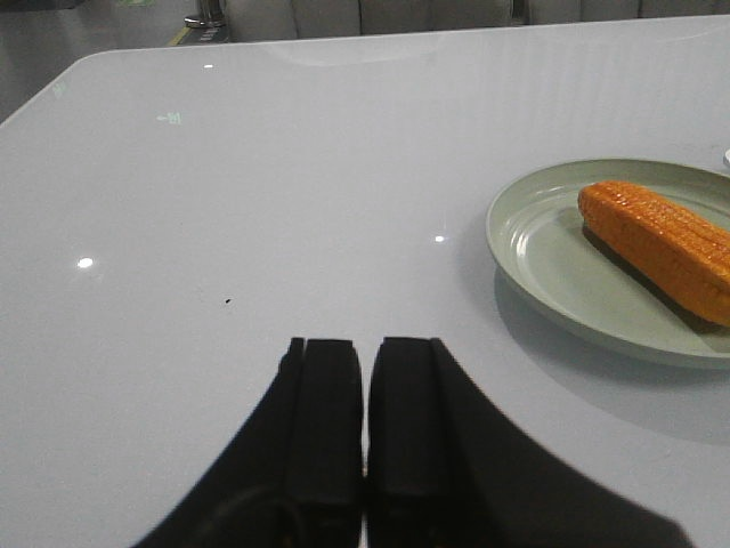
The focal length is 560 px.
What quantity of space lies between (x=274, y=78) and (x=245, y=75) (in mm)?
38

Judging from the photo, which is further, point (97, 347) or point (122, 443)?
point (97, 347)

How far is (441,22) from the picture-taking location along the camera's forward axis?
1025mm

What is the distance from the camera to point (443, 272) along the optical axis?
365 mm

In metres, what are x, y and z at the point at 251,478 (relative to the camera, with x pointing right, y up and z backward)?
(-0.015, -0.030, -0.073)

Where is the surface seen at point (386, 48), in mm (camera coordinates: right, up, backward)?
(27, 271, -761)

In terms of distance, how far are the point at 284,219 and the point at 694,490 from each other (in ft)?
0.993

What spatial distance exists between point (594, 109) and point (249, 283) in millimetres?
399

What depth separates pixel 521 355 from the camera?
0.995ft

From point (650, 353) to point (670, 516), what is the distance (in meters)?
0.072

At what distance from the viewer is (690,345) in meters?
0.293

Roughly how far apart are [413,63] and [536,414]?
53.5cm

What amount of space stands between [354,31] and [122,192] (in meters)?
0.728

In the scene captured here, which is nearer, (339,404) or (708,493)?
(339,404)

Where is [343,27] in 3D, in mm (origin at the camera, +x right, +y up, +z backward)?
(-42, 418, -1066)

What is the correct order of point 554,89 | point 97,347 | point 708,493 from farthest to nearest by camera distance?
1. point 554,89
2. point 97,347
3. point 708,493

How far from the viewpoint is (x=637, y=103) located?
22.42 inches

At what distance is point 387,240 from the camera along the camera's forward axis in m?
0.398

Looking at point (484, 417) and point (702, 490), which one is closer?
point (484, 417)

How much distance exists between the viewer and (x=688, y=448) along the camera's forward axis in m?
0.256

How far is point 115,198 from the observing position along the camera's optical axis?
466mm

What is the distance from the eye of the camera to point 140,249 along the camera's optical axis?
1.329 ft

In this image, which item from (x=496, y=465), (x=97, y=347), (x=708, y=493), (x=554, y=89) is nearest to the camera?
(x=496, y=465)
